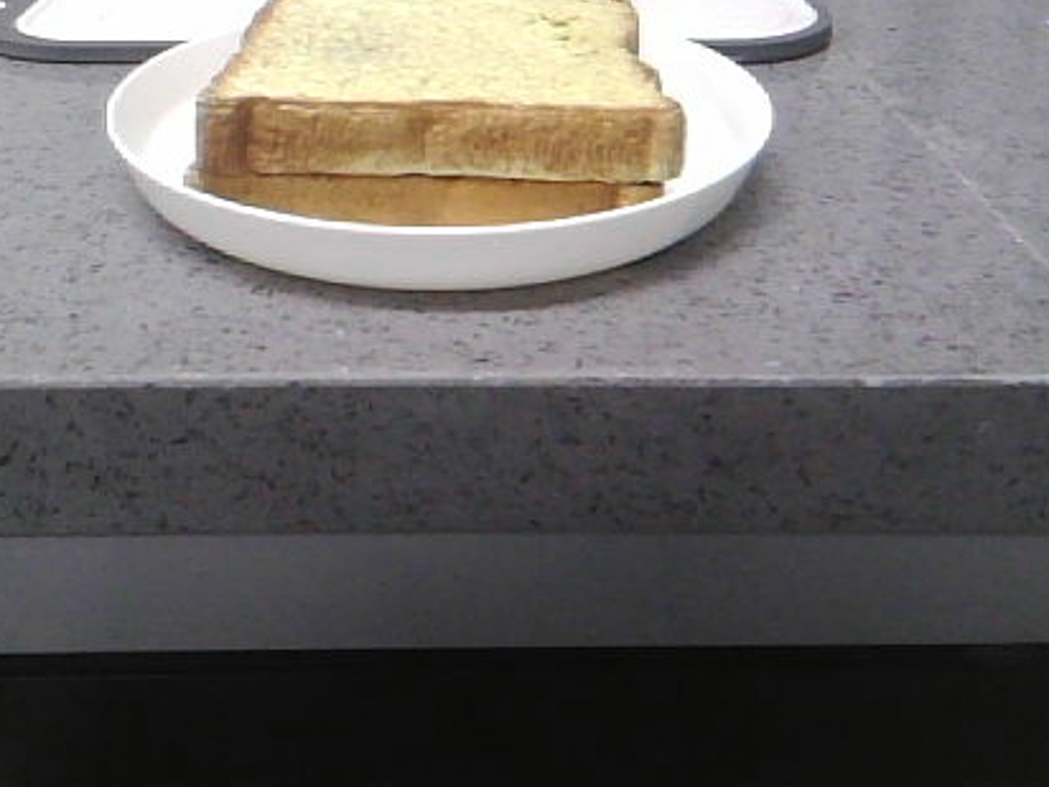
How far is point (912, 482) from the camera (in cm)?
26.9
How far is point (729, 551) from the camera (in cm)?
30.2
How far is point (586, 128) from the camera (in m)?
0.289
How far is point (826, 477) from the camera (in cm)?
26.8
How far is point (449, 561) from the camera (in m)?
0.302
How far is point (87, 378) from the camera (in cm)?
26.0
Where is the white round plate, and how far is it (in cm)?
(161, 105), 37.8 cm
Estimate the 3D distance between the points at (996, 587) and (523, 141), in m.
0.160
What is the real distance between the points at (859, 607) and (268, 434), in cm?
15.5
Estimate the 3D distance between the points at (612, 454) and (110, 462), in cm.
10.6
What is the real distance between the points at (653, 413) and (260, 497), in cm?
8.6
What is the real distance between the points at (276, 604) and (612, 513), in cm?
9.0
